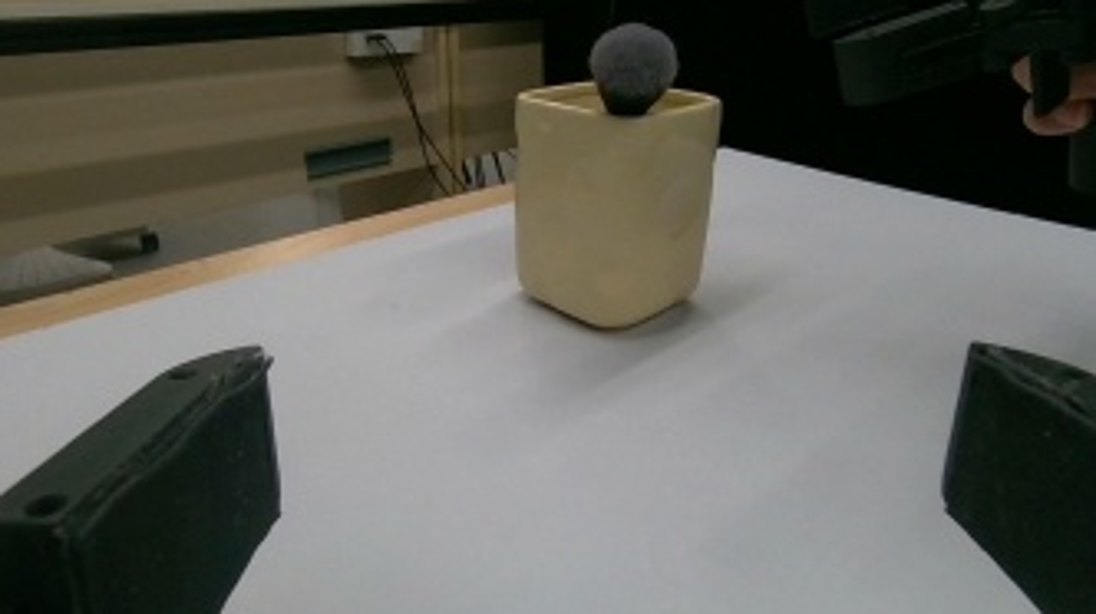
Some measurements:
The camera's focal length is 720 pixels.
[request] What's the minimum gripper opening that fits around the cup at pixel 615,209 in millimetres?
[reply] 98
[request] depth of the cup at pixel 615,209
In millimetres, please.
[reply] 333
